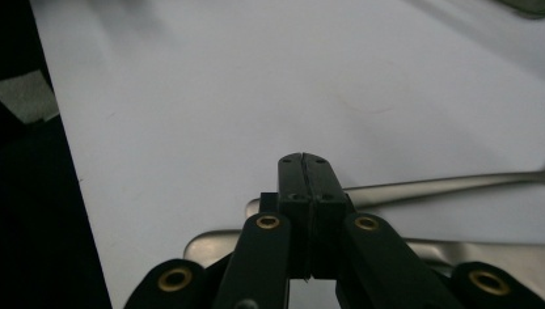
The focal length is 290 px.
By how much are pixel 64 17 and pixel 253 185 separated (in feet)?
0.872

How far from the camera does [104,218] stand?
0.155m

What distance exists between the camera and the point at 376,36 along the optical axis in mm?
179

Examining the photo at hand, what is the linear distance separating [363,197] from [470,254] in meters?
0.045

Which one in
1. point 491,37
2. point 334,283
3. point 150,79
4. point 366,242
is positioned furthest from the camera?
point 150,79

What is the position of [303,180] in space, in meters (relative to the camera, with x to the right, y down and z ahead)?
(0.009, 0.008, 0.085)

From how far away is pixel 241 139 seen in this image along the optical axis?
0.530 ft

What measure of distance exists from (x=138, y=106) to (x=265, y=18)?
110 millimetres

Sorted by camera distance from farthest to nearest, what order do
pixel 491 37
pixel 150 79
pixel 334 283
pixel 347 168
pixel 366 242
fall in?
pixel 150 79, pixel 491 37, pixel 347 168, pixel 334 283, pixel 366 242

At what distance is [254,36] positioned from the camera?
20.1 centimetres

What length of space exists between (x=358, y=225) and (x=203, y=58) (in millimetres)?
172

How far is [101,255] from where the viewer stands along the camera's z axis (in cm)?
14.4

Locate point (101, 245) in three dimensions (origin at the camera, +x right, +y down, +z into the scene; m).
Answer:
(-0.089, 0.047, 0.147)

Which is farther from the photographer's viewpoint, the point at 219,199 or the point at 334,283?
the point at 219,199

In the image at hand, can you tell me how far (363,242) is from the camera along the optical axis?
62mm

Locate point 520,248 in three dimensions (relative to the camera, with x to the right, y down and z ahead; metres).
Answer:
(0.096, 0.036, 0.110)

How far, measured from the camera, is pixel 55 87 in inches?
8.63

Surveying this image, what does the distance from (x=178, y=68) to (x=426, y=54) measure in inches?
6.30

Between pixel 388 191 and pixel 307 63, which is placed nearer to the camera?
pixel 388 191

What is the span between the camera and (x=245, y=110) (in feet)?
0.561

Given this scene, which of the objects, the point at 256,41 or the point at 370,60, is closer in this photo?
the point at 370,60

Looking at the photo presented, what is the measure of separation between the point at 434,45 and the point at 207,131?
14.3cm

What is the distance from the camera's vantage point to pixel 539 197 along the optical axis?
0.119 meters
